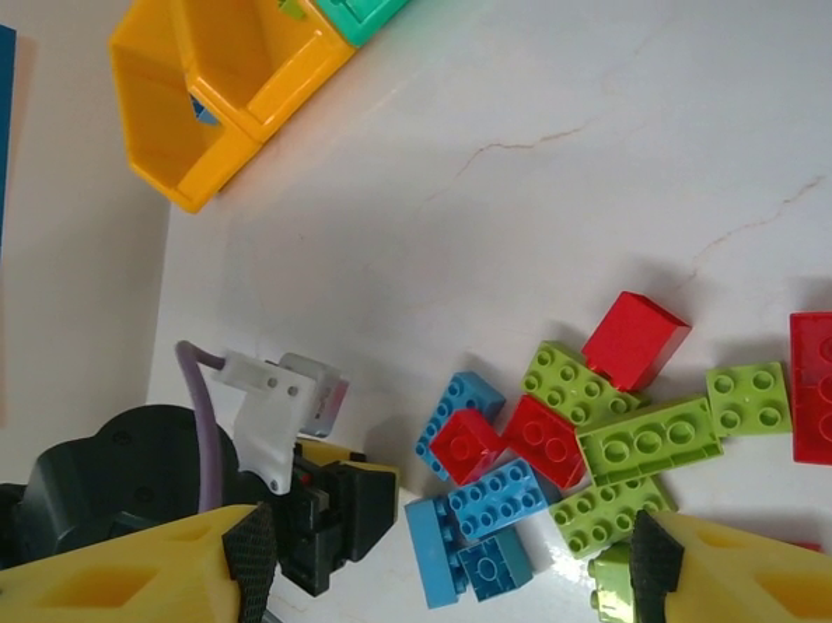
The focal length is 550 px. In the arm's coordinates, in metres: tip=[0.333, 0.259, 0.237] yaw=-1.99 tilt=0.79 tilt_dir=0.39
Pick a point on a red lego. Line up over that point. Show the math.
Red lego: pixel (636, 336)
Going straight down, the gripper lands at: (707, 422)
Error right in the picture ≈ -0.029 m
Error up in the picture ≈ 0.041 m
Picture right, in the arm's axes = (cos(yaw), sin(yaw)) = (cos(-1.99), sin(-1.99)) = (-0.407, -0.913)
Picture up, in the arm's axes = (-sin(yaw), cos(yaw)) = (0.913, -0.407)
Move = error right × picture right + error up × picture up = -0.029 × (-0.407, -0.913) + 0.041 × (0.913, -0.407) = (0.049, 0.010) m
Target = tip + move = (0.333, 0.259) + (0.049, 0.010) = (0.382, 0.269) m
Distance to move = √(0.049² + 0.010²) = 0.050 m
Lined up to begin with (within 0.02 m)? 0.050 ≥ 0.02, so no
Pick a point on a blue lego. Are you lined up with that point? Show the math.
Blue lego: pixel (434, 538)
Going straight down, the gripper lands at: (707, 422)
Error right in the picture ≈ -0.155 m
Error up in the picture ≈ -0.082 m
Picture right, in the arm's axes = (cos(yaw), sin(yaw)) = (cos(-1.99), sin(-1.99)) = (-0.407, -0.913)
Picture up, in the arm's axes = (-sin(yaw), cos(yaw)) = (0.913, -0.407)
Move = error right × picture right + error up × picture up = -0.155 × (-0.407, -0.913) + (-0.082) × (0.913, -0.407) = (-0.012, 0.175) m
Target = tip + move = (0.333, 0.259) + (-0.012, 0.175) = (0.321, 0.434) m
Distance to move = √((-0.012)² + 0.175²) = 0.175 m
Lined up (within 0.02 m)? 0.175 ≥ 0.02, so no
